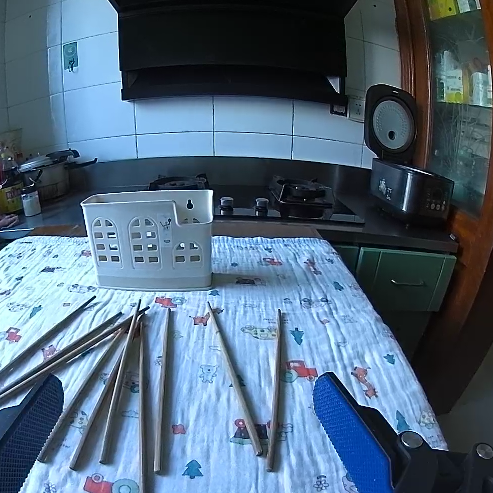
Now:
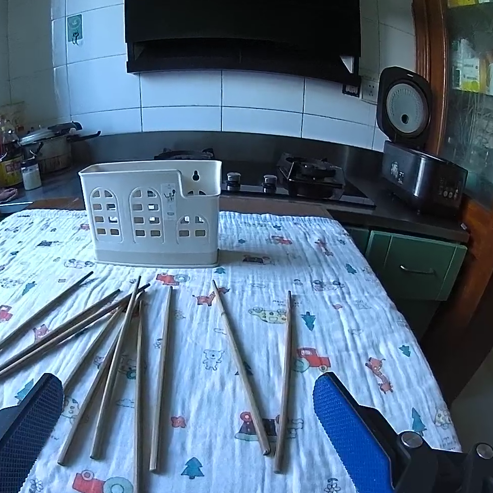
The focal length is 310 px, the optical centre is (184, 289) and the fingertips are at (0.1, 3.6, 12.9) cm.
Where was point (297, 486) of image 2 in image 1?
[288, 482]
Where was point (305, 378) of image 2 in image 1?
[294, 387]
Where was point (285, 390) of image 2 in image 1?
[275, 399]
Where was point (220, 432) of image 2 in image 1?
[216, 437]
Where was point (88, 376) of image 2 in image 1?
[95, 391]
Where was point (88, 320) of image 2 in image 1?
[93, 340]
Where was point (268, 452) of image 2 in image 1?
[261, 453]
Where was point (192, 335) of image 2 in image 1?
[189, 352]
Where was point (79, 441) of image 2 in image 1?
[88, 448]
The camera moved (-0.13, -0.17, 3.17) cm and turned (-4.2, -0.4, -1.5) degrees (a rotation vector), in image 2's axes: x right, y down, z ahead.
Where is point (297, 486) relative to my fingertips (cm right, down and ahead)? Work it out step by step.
Same point in image 1: (288, 482)
Lens distortion: large, but it has little effect on this depth
Corrected for the turn = (288, 482) rotated by (4.2, 0.4, 1.5) degrees = (281, 455)
Parallax in y = 455 - 486 = -31 px
Pixels from centre = 455 - 289 = 166 px
Depth = (focal length * move down - pixels from centre * move ahead) / parallax = (310 * (-0.17) - 166 * 3.17) / (-31) = (-52.7 - 526.22) / (-31) = -578.92 / (-31) = 18.7 cm
Right of the camera ~ 8.4 cm
Down from the camera ~ 14.7 cm
Offset = (right, down, depth) - fingertips = (8.4, 14.7, 18.7) - (0.1, 3.6, 12.9) = (8.3, 11.1, 5.8) cm
Between the fingers? no
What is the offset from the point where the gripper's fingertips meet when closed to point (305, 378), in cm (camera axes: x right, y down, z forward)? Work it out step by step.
Same point in image 1: (294, 387)
Lens distortion: too large to triangulate
Depth by eye ~ 26.9 cm
Right of the camera ~ 11.5 cm
Down from the camera ~ 8.4 cm
Offset = (right, down, depth) - fingertips = (11.5, 8.4, 26.9) - (0.1, 3.6, 12.9) = (11.4, 4.8, 14.0) cm
Between the fingers? no
